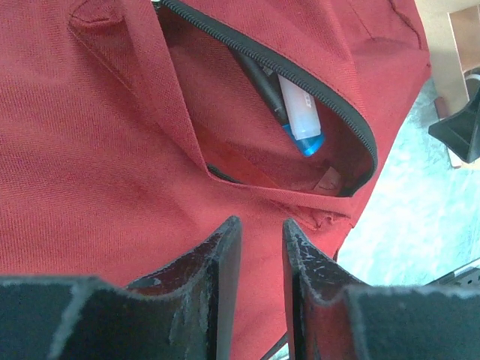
if the gripper shifts left, is it moving away from the zip pocket gaping open at <288, 151>? Write 1 for yes and 0 for no.
1
Picture-wise, does getting the zip pocket gaping open at <288, 151> to the dark pen at <262, 86> require moving it down or up?
up
